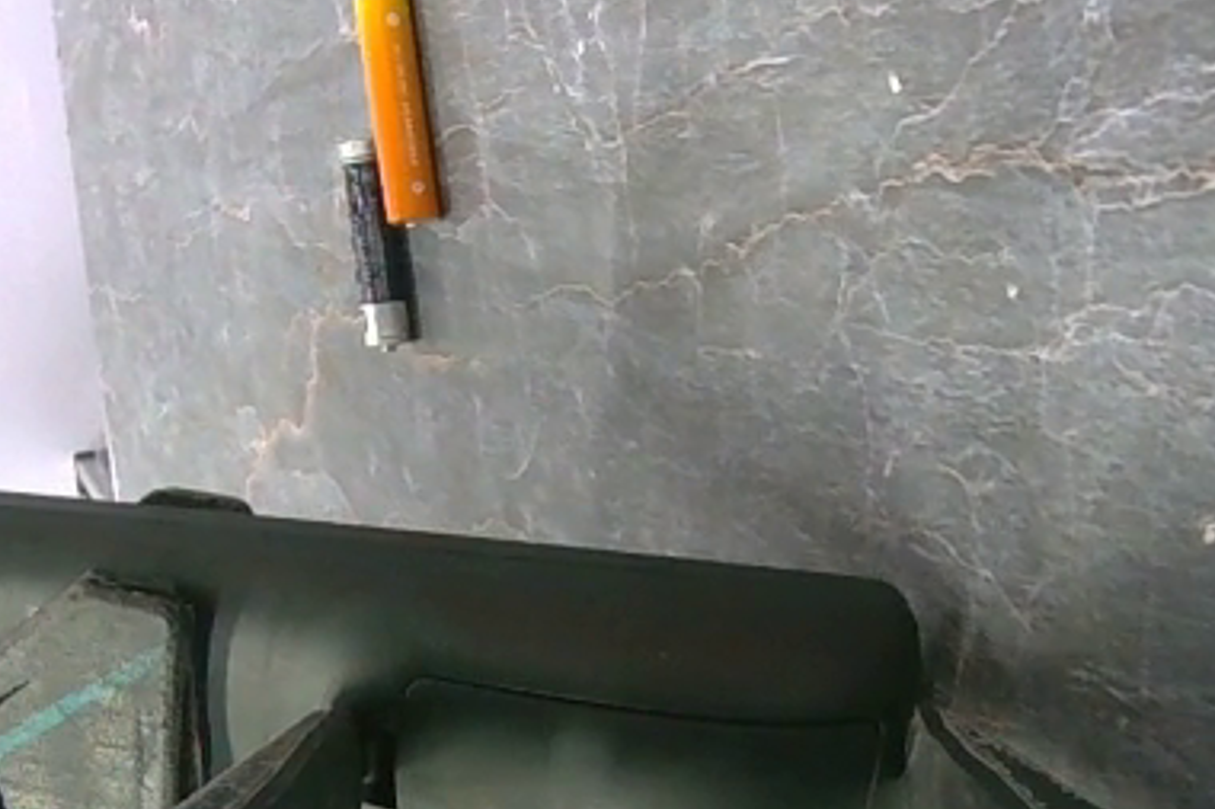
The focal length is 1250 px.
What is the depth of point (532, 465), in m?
0.235
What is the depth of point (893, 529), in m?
0.159
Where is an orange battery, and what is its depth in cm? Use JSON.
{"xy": [391, 68], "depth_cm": 23.4}
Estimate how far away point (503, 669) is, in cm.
14.4
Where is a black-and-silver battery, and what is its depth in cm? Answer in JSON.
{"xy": [378, 244], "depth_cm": 25.8}
